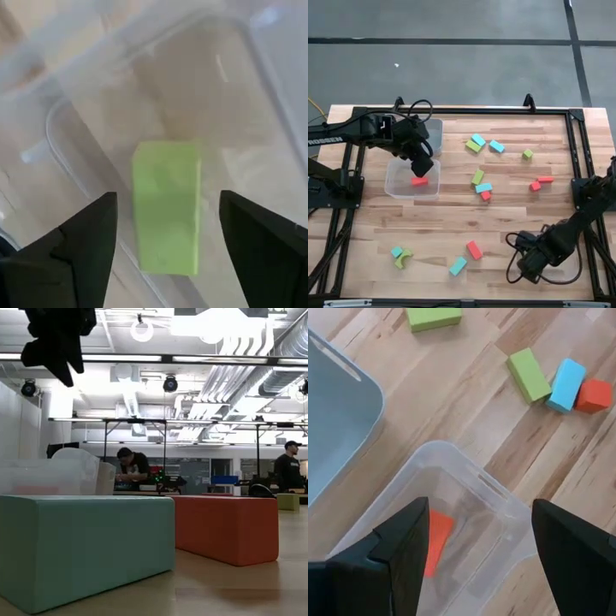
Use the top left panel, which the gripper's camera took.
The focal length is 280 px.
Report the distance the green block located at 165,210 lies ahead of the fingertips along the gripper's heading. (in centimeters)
1.4 cm.
